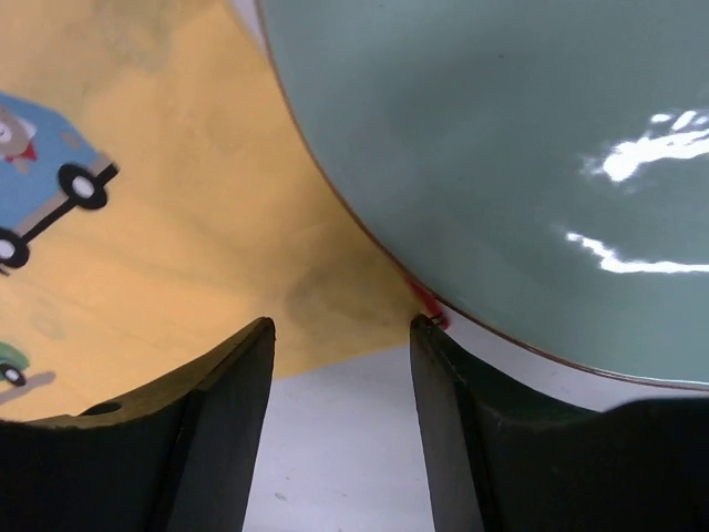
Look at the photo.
Estimate the distance from the camera to the spot at (579, 88). In centimeters, please.
Answer: 10.1 centimetres from the camera.
closer to camera: the spot at (124, 137) or the spot at (376, 70)?
Answer: Pretty sure it's the spot at (376, 70).
If I drew a straight line from the spot at (124, 137) to the spot at (678, 126), how long would it be, in centimeters?
Answer: Roughly 15.2 centimetres in a straight line.
Find out if the spot at (165, 67) is farther than 30 centimetres from the camera
Reply YES or NO.
Answer: NO
